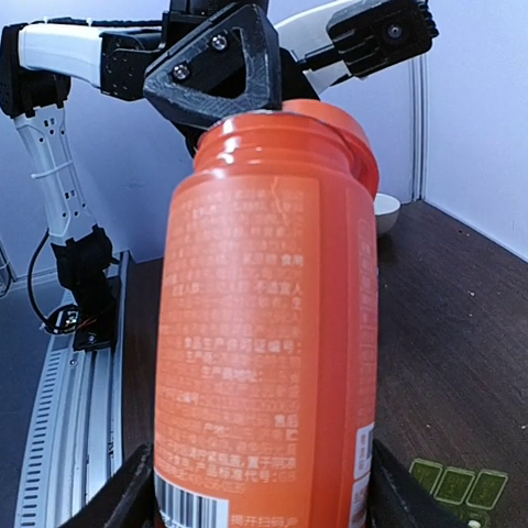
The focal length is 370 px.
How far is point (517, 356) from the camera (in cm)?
38.7
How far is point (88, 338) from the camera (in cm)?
51.7
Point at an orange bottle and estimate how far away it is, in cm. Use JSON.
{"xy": [268, 329], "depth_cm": 6.7}
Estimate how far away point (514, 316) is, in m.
0.452
